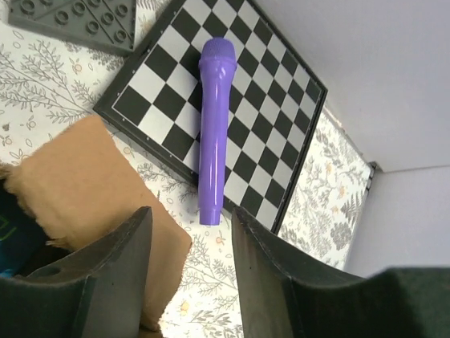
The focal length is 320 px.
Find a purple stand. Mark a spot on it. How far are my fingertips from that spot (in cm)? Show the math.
Where the fingertips would meet: at (191, 213), depth ~ 14.9 cm
Purple stand: at (218, 63), depth ~ 38.4 cm
Forward = object depth - fingertip depth = 38.4 - 14.9 = 23.5 cm
Right of the fingertips ~ 3.1 cm
Down from the fingertips ~ -15.3 cm
Straight-line distance = sqrt(forward**2 + right**2 + down**2) = sqrt(23.5**2 + 3.1**2 + (-15.3)**2) = 28.2 cm
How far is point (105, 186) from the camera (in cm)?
13.6
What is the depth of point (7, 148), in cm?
30.7
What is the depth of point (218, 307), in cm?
43.0
